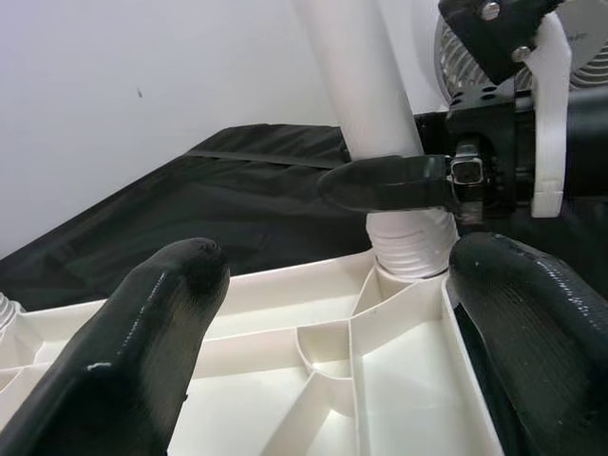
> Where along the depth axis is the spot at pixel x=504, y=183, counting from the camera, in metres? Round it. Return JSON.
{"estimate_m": 0.17}
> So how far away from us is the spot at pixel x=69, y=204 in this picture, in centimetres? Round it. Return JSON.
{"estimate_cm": 50}
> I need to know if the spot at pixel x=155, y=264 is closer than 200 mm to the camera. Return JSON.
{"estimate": true}
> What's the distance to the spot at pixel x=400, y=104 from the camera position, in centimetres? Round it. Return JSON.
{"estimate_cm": 18}
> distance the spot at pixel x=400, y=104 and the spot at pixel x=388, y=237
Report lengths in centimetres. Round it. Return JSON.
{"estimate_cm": 7}
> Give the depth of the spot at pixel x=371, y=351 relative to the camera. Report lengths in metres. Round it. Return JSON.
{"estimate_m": 0.21}
